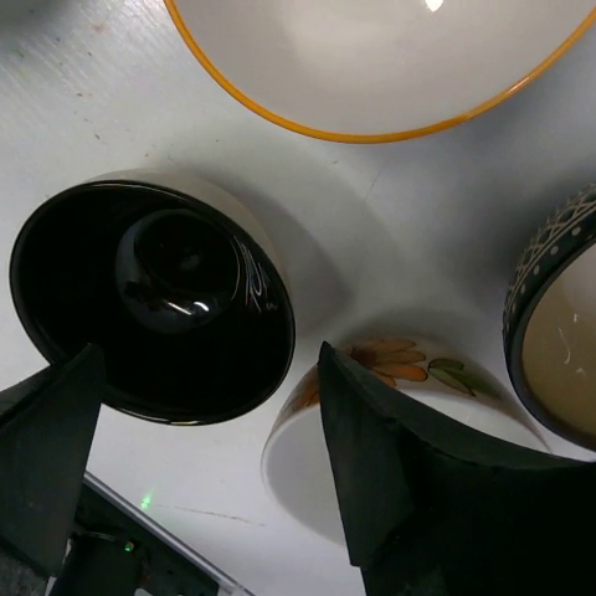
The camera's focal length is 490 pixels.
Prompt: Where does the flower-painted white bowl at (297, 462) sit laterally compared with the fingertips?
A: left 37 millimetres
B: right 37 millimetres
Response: B

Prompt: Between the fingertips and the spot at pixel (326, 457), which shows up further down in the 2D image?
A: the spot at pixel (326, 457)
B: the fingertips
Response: A

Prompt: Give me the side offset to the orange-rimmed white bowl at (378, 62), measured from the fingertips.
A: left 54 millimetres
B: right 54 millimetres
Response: B

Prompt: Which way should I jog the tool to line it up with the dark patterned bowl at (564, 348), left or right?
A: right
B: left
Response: A

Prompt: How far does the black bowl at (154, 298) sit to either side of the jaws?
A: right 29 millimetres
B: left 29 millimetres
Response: B

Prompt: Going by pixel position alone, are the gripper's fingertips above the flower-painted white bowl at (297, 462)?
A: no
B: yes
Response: B

